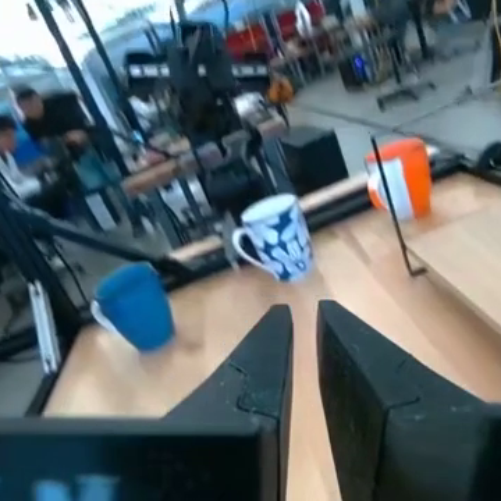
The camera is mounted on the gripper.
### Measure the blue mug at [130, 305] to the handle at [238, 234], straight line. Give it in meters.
0.175 meters.

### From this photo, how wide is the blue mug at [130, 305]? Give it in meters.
0.103 meters.

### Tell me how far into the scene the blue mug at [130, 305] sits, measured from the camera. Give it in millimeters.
592 millimeters.

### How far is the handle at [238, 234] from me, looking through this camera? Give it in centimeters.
63.6 centimeters.

